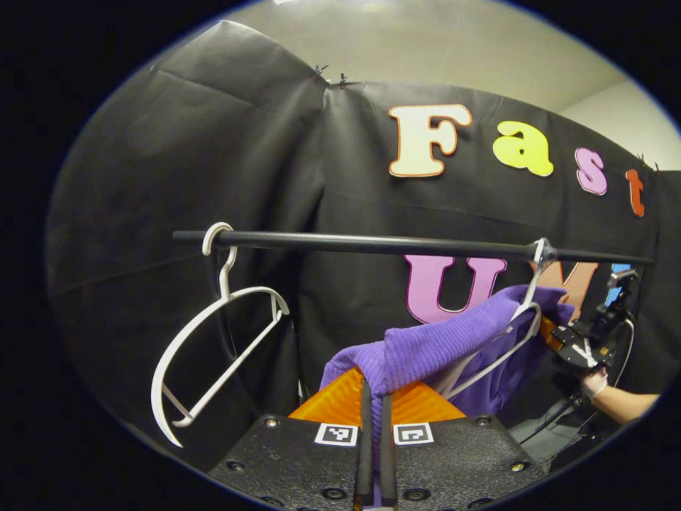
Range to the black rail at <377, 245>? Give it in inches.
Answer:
Approximately 7.8 inches.
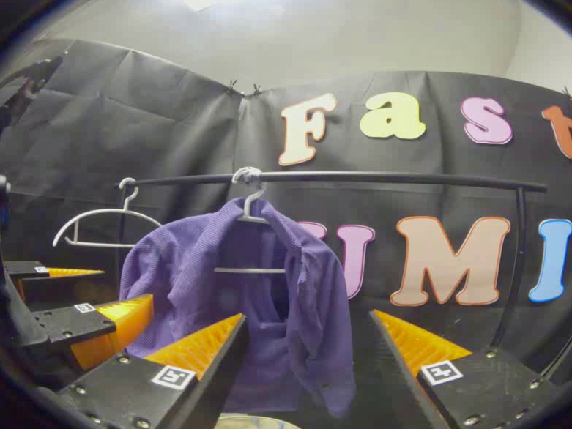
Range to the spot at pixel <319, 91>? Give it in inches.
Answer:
Approximately 34.9 inches.
